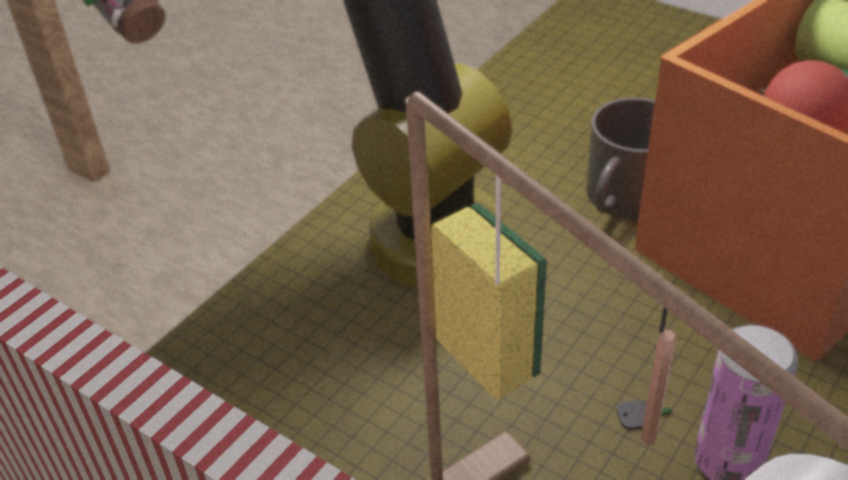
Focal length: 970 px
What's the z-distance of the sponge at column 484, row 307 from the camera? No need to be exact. Approximately 21 inches.
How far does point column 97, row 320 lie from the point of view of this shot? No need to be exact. About 70 inches.
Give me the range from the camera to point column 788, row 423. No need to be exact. Roughly 31 inches.
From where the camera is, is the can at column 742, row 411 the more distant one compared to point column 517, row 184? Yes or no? Yes
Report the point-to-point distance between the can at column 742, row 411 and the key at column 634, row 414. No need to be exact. It comes to 5 inches.
